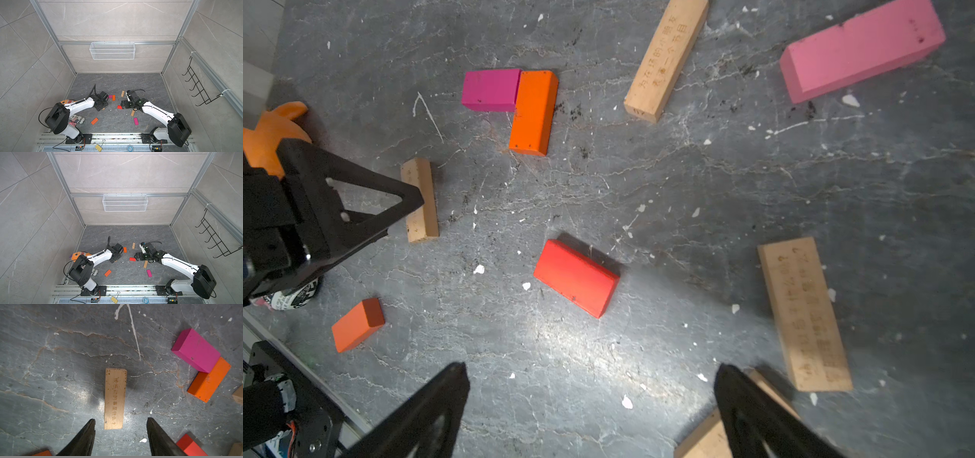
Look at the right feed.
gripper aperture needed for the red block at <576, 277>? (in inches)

1.3 inches

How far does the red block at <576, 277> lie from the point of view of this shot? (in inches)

7.3 inches

